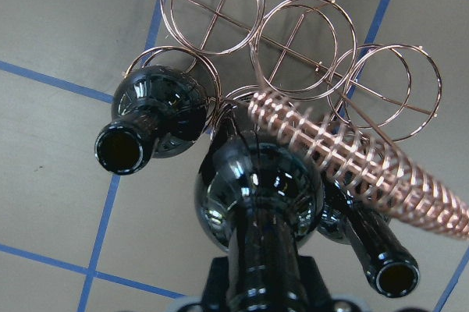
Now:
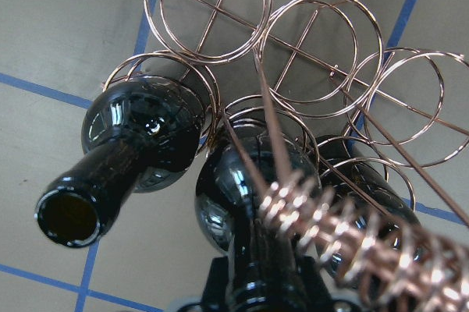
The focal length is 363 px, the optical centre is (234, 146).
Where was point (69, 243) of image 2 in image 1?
[118, 171]
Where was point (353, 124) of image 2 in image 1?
[337, 112]
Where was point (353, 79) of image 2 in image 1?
[334, 73]
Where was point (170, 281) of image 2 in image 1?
[172, 261]
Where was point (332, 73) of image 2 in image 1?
[317, 69]
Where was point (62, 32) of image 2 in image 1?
[80, 32]
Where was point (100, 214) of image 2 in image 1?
[143, 148]
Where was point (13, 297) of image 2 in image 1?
[24, 279]
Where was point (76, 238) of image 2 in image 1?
[124, 166]
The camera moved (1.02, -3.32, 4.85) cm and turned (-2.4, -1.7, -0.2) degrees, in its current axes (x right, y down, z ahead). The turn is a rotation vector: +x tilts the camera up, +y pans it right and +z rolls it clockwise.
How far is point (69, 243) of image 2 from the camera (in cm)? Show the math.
Match in image 1: (118, 171)
Lens distortion: small
With the camera's turn undone = (118, 171) rotated by (2.4, 1.7, 0.2) degrees = (130, 155)
Disparity in y = 155 - 243 = -88 px
Pixels from centre = 155 - 146 = 9 px
Depth = (focal length * move down - pixels from centre * move ahead) / disparity = (363 * (-3.32) - 9 * 4.85) / (-88) = (-1205.16 - 43.65) / (-88) = -1248.81 / (-88) = 14.2 cm
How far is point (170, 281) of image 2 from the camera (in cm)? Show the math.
Match in image 1: (172, 261)
Lens distortion: small
With the camera's turn undone = (172, 261) rotated by (2.4, 1.7, 0.2) degrees = (183, 244)
Disparity in y = 244 - 281 = -37 px
Pixels from centre = 244 - 146 = 98 px
Depth = (focal length * move down - pixels from centre * move ahead) / disparity = (363 * (-3.32) - 98 * 4.85) / (-37) = (-1205.16 - 475.3) / (-37) = -1680.46 / (-37) = 45.4 cm
